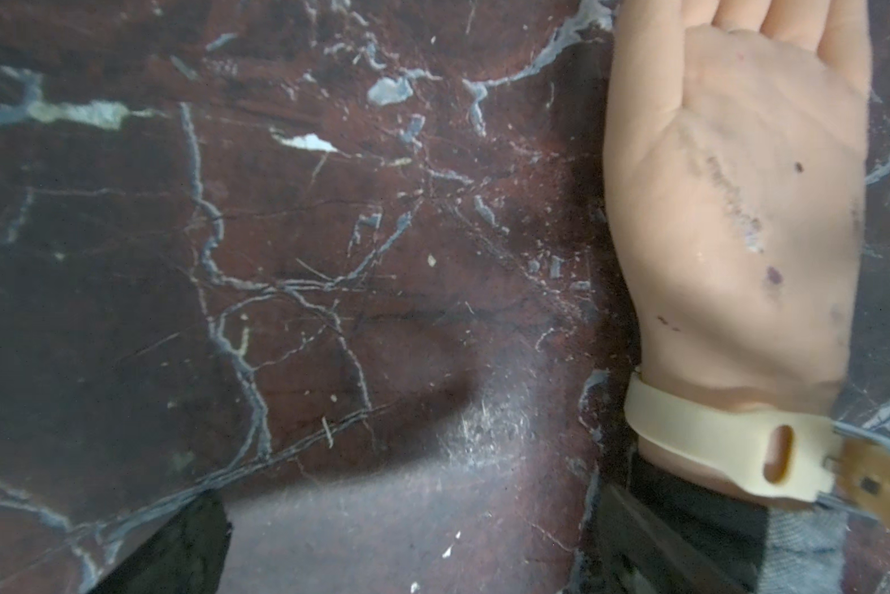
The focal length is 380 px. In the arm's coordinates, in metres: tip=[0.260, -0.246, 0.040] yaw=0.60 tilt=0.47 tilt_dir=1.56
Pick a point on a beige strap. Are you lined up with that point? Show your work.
Beige strap: pixel (836, 465)
Spot straight below the gripper: (385, 449)
Gap right in the picture ~ 0.105 m
Gap up in the picture ~ 0.008 m (measured parallel to the ground, though from here the point appears below the landing spot)
Picture right, in the arm's axes = (cos(yaw), sin(yaw)) = (cos(0.60), sin(0.60)) = (0.825, 0.565)
Picture up, in the arm's axes = (-sin(yaw), cos(yaw)) = (-0.565, 0.825)
Move = gap right * picture right + gap up * picture up = 0.105 * (0.825, 0.565) + 0.008 * (-0.565, 0.825) = (0.082, 0.066) m
Goal = tip + move = (0.260, -0.246) + (0.082, 0.066) = (0.342, -0.180) m
Length of the move = sqrt(0.082**2 + 0.066**2) = 0.105 m
Lined up (within 0.02 m)? 0.105 >= 0.02, so no
